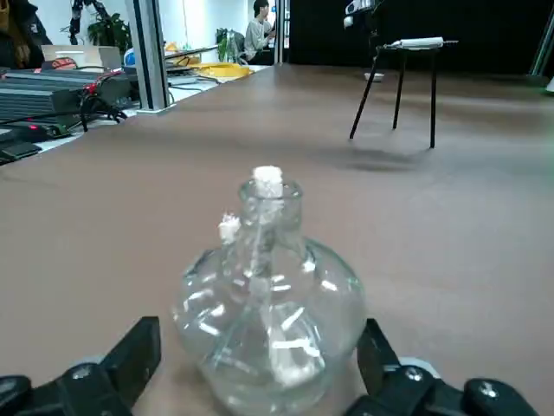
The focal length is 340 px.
I'm trying to tell which is farther from the camera, the lamp @ (x=273, y=321) or the point at (x=313, y=235).
I'd go with the point at (x=313, y=235).
I'm trying to tell which is farther from the camera, the point at (x=449, y=332) or the point at (x=335, y=152).
I'd go with the point at (x=335, y=152).
I'm trying to tell which is farther from the camera, the point at (x=356, y=179) or the point at (x=123, y=384).
I'd go with the point at (x=356, y=179).
I'm trying to tell which is farther from the camera, the point at (x=229, y=78) or the point at (x=222, y=399).
I'd go with the point at (x=229, y=78).
How much is the distance from the lamp @ (x=273, y=321) to the point at (x=335, y=152)?
The distance is about 0.361 m.
